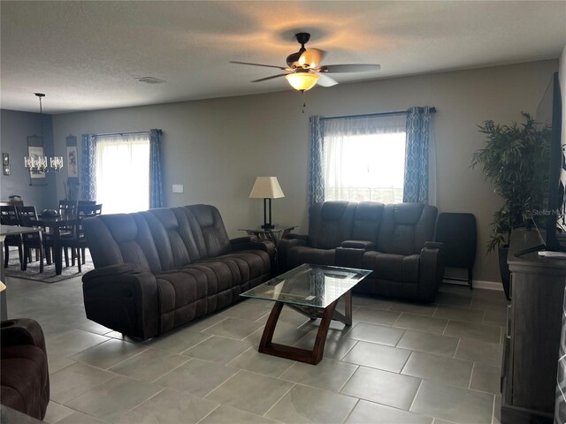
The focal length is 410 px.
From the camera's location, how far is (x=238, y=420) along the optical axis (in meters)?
2.24

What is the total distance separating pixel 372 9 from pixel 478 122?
2.44 metres

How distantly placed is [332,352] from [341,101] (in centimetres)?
354

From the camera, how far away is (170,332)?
3.53m

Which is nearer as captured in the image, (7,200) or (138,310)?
(138,310)

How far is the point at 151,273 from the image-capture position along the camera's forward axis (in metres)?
3.60

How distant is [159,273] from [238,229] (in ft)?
7.59

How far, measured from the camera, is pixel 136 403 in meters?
2.42

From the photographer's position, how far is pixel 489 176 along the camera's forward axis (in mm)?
4547

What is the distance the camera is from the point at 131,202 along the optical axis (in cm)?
737

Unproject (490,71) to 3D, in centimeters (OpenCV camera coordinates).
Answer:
(239, -163, 468)

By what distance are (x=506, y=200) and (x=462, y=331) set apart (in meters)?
1.78

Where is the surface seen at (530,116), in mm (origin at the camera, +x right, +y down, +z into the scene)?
(2745, -1066, 4508)

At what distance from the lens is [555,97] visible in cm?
244

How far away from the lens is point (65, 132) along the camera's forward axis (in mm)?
8062

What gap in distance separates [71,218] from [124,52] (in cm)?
321

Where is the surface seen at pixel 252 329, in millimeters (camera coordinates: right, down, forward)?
(-271, 1041, 3605)

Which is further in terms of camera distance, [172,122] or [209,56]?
[172,122]

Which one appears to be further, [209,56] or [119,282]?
[209,56]

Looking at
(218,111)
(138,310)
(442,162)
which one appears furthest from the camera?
(218,111)

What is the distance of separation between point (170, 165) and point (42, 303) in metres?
3.22

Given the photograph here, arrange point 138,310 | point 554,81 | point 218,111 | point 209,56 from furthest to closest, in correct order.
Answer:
point 218,111 > point 209,56 > point 138,310 > point 554,81

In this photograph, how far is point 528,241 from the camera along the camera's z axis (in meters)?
2.89
